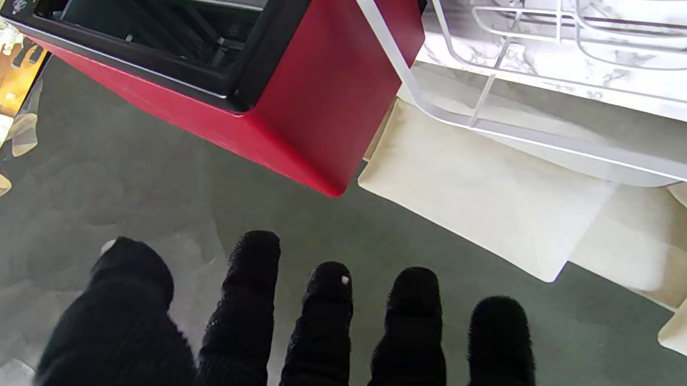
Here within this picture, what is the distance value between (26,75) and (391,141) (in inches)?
58.16

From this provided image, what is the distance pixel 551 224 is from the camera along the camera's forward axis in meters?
0.545

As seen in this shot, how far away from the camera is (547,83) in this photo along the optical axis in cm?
40.0

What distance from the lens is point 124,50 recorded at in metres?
0.272

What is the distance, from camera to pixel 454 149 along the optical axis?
60.7 centimetres

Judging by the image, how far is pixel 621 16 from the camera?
12.05 inches

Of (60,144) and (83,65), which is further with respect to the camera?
(60,144)

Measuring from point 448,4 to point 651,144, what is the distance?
32.2 cm

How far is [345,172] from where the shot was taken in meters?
0.367

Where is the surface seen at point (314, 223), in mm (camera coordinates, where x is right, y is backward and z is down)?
(-49, -634, 51)

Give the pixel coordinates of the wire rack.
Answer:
(567,26)

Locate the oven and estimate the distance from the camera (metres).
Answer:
(307, 98), 0.275 metres

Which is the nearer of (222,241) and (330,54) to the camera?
(330,54)

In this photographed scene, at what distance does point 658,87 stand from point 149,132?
76.2 cm

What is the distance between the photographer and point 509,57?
15.64 inches

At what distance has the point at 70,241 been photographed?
735 mm

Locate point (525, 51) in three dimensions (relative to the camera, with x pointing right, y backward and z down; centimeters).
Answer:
(15.9, -38.1, -12.4)

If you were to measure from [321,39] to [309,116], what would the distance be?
0.050 m

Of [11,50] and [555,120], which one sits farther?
[11,50]
